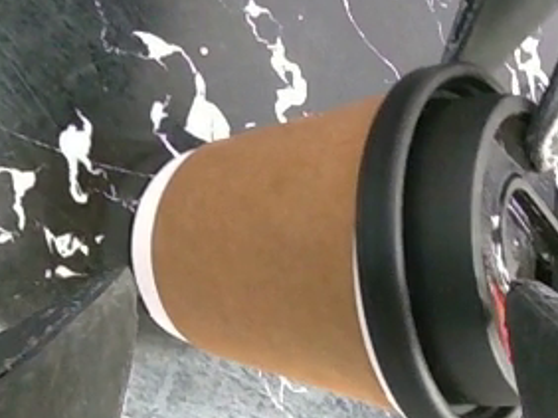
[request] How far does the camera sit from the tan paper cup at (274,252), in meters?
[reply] Close to 0.173 meters.
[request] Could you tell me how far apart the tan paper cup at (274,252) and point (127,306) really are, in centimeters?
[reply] Around 4.0 centimeters, point to point.
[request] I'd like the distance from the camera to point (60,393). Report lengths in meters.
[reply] Its depth is about 0.109 meters.
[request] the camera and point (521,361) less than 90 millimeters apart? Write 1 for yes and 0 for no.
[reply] 0
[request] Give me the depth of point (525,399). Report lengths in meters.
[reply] It's 0.136 meters away.
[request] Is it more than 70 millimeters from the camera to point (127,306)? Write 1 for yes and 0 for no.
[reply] 1
